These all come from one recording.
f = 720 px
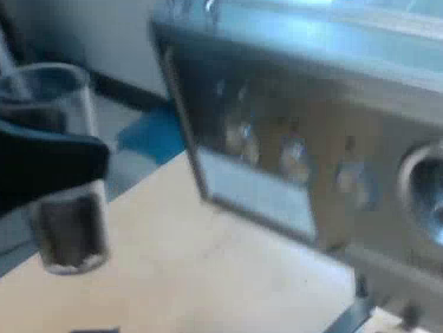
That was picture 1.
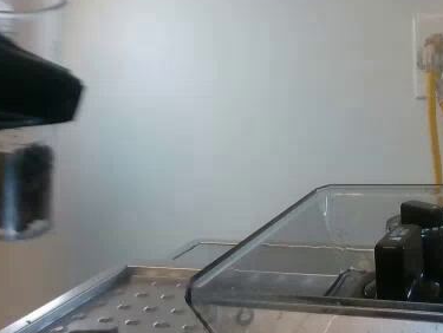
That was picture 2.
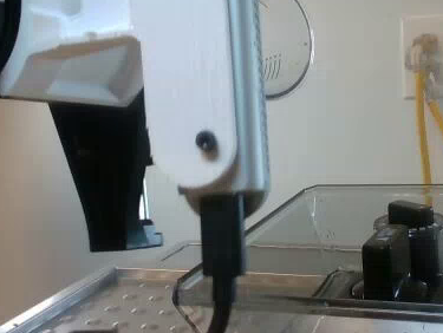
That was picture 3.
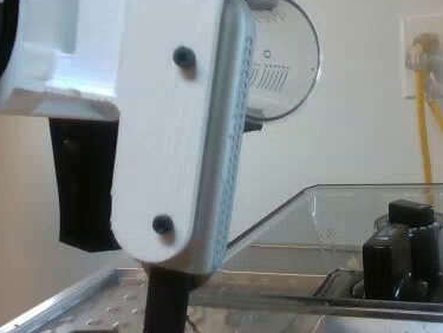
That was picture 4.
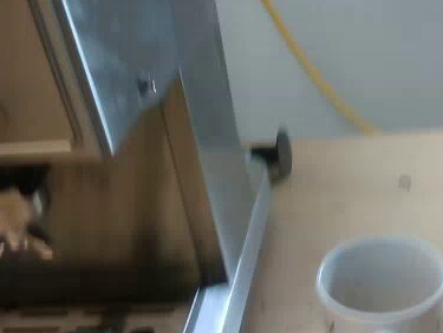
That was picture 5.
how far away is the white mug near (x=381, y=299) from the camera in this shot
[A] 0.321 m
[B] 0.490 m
B
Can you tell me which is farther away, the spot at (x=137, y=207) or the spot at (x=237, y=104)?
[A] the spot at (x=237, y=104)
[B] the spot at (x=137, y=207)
A
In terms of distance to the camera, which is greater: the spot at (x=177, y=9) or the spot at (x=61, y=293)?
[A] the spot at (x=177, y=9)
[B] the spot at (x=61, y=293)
B
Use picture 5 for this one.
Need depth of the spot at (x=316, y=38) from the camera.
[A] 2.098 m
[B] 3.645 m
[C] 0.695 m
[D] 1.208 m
D
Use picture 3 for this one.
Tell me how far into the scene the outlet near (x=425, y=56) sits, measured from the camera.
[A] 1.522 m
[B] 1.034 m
B
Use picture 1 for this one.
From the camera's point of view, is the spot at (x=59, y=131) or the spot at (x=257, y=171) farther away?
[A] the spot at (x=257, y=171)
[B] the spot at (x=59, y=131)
B
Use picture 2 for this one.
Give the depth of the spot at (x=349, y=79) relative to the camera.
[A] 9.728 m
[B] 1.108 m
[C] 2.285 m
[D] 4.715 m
B
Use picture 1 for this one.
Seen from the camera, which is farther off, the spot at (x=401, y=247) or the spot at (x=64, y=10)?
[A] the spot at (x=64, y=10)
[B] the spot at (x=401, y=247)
A
